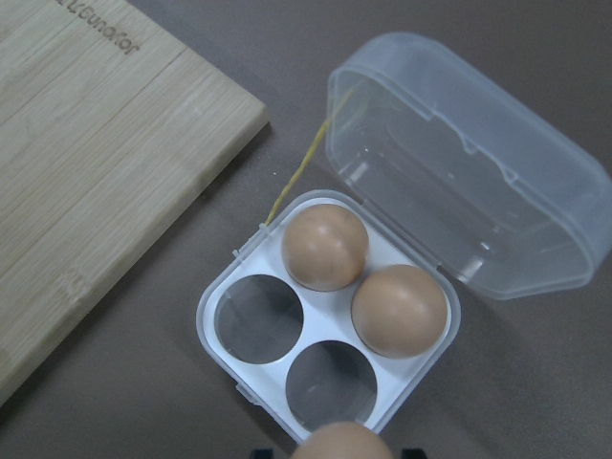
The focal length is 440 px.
### What is the depth value of the spot at pixel (92, 363), in metres?
0.24 m

### What is the depth value of the spot at pixel (580, 276), in metres?
0.13 m

### What is the depth value of the spot at pixel (347, 72), in metres?
0.14 m

### What is the depth value of the spot at pixel (438, 295), in metres?
0.19 m

